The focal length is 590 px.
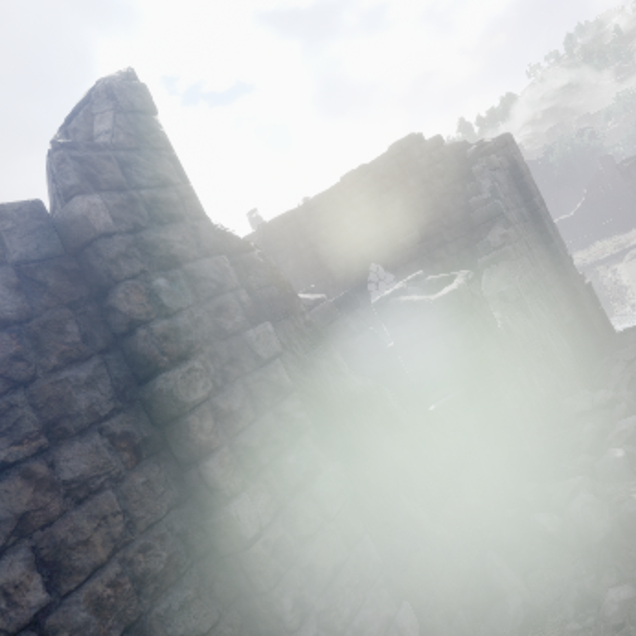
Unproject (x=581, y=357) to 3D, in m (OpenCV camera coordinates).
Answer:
(7.28, 1.07, 15.57)

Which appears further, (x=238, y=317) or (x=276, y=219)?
(x=276, y=219)

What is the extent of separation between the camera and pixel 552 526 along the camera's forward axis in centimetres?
738

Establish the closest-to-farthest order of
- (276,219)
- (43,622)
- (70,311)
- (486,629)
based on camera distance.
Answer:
(43,622) → (70,311) → (486,629) → (276,219)

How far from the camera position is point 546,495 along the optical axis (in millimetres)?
8189

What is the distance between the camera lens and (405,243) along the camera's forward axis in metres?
19.7

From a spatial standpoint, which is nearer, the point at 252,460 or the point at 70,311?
the point at 70,311

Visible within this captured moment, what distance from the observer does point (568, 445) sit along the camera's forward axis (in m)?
10.6

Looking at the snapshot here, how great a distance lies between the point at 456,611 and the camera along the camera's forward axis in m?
6.64

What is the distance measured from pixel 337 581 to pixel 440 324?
16.5ft

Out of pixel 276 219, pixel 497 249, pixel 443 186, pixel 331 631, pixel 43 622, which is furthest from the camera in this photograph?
pixel 276 219

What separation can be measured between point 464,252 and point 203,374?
1543 cm

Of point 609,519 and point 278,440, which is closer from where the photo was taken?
point 278,440

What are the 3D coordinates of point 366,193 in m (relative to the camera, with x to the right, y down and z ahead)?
(1.74, -4.32, 20.01)

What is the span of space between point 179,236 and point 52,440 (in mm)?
1912

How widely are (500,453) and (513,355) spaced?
2.76 metres

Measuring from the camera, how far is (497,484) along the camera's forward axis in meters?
8.36

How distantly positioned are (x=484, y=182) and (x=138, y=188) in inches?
517

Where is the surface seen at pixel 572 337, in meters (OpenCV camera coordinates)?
(7.07, 0.52, 15.65)

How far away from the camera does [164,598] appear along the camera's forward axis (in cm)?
422

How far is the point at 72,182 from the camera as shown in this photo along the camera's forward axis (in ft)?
14.8

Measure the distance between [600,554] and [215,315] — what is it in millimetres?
5309

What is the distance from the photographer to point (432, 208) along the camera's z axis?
1900 centimetres
